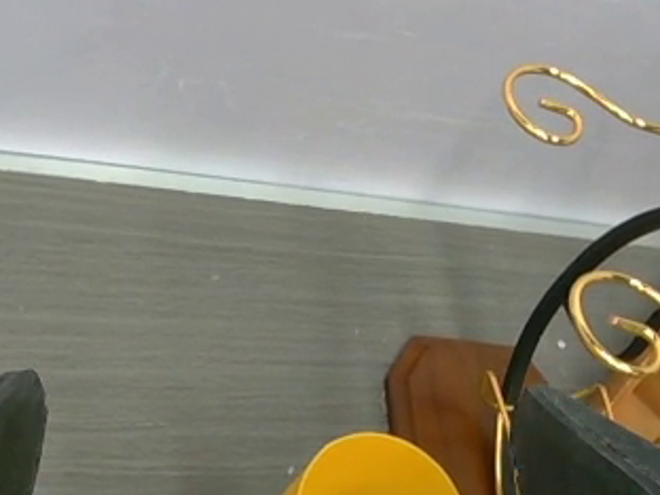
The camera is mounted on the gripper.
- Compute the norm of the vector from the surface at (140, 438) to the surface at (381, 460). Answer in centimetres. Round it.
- 18 centimetres
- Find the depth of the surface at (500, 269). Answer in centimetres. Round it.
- 69 centimetres
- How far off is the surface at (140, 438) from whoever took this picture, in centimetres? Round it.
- 50 centimetres
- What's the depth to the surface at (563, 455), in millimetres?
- 122 millimetres
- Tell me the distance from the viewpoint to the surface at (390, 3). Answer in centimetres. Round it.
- 53 centimetres
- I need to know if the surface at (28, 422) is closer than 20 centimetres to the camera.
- Yes
